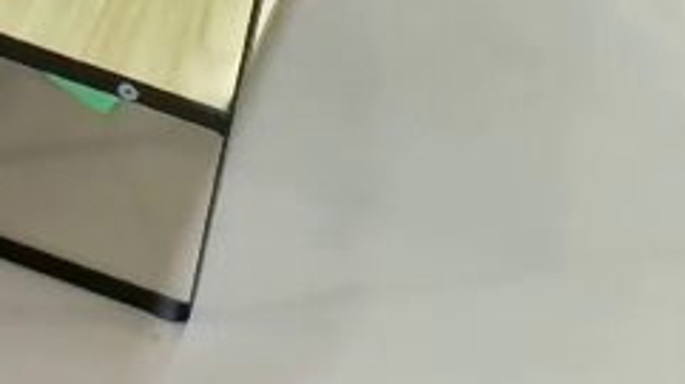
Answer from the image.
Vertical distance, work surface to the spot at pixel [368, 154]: 0.000 m
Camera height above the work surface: 0.442 m
